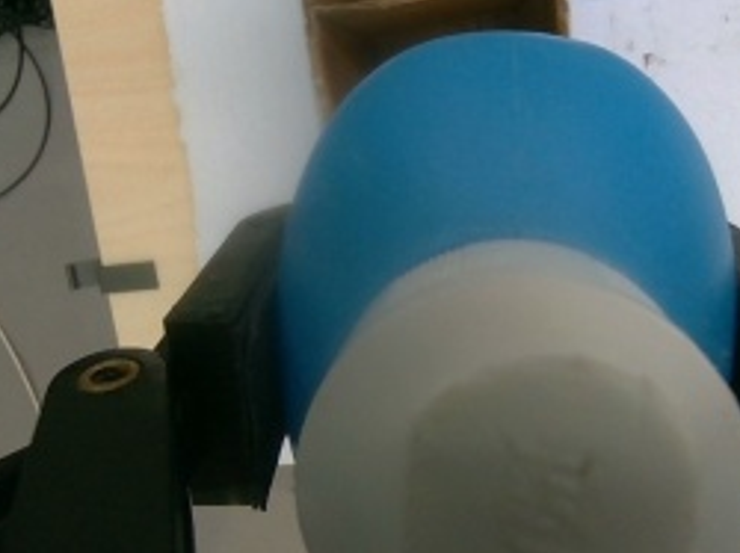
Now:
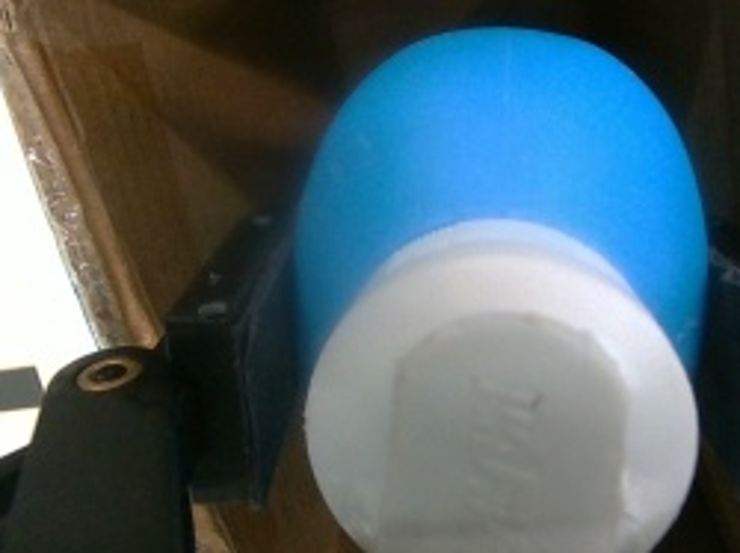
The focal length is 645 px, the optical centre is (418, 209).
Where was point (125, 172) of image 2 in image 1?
[329, 92]
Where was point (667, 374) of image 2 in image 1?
on the gripper
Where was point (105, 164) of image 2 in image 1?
[326, 86]
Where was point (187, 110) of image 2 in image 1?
[338, 76]
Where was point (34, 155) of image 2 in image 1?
[312, 78]
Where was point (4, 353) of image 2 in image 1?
[134, 251]
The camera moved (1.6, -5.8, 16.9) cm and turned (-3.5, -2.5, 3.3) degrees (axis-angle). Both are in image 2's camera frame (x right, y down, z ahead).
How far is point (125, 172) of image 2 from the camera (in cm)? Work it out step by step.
Same point in image 1: (329, 92)
Lens distortion: small
Without the rotation = (329, 92) rotated by (3.5, 2.5, -3.3) degrees = (349, 56)
Disparity in x = 349 - 125 = 224 px
Pixels from centre = 349 - 418 = -69 px
Depth = (focal length · move right - pixels from centre · move ahead) / disparity = (645 · 1.6 - (-69) · 16.9) / 224 = (1032 - (-1166.1)) / 224 = 2198.1 / 224 = 9.8 cm
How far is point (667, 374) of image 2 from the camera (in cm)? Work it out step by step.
Same point in image 1: it moves with the camera, so can't triangulate
Estimated depth ≈ 6.0 cm
